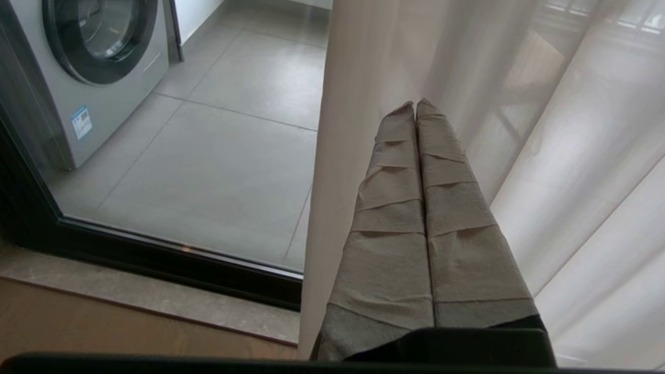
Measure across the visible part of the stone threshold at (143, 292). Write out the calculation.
True size ≈ 7.9 cm
Edges: (139, 309), (147, 277)
Apparent size = √((147 − 139)² + (309 − 277)²) = 33 px
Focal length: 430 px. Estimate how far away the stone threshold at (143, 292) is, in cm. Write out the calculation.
Depth = focal length × true size / apparent size = 430 × 7.9 / 33 = 102.9 cm
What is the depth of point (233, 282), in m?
1.125
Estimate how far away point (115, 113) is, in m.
1.384
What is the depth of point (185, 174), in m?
1.393
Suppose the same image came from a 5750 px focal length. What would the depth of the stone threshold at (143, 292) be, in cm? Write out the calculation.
Depth = focal length × true size / apparent size = 5750 × 7.9 / 33 = 1376.5 cm
